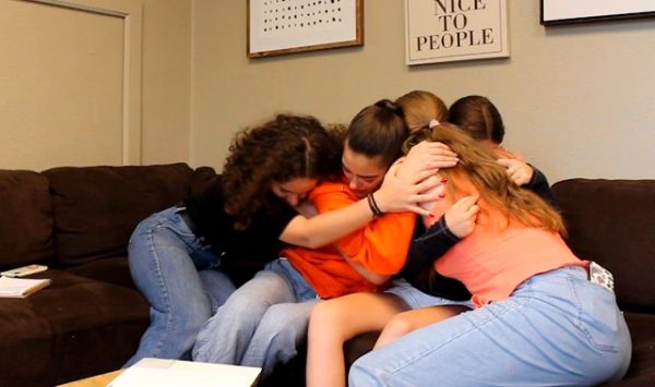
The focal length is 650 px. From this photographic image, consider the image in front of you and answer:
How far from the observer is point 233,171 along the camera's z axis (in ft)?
5.92

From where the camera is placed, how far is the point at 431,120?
1.70 metres

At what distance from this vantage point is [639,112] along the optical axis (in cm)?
212

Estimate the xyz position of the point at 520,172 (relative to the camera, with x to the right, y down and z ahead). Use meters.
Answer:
(0.48, -0.05, 1.62)

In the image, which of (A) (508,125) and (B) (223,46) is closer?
(A) (508,125)

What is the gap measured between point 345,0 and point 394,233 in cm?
141

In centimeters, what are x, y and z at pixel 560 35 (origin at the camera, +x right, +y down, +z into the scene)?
(81, -55, 224)

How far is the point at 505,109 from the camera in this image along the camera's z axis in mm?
2371

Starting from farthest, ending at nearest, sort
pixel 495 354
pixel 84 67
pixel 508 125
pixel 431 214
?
pixel 84 67 → pixel 508 125 → pixel 431 214 → pixel 495 354

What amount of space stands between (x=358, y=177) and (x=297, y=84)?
1319 millimetres

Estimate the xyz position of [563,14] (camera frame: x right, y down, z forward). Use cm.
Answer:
(80, -61, 220)

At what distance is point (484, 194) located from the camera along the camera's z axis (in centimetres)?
143

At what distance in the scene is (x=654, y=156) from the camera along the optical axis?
2.11 metres

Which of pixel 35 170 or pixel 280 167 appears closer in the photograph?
pixel 280 167

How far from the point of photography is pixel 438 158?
1.49 m

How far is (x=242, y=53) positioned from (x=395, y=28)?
2.71 ft

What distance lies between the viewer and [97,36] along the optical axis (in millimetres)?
2852

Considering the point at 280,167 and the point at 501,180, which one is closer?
the point at 501,180

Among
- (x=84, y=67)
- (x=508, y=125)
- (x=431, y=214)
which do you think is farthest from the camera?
(x=84, y=67)

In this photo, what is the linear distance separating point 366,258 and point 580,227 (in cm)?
72

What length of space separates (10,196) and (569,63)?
6.55 ft

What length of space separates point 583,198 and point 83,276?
1.69m

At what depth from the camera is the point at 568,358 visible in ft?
4.09
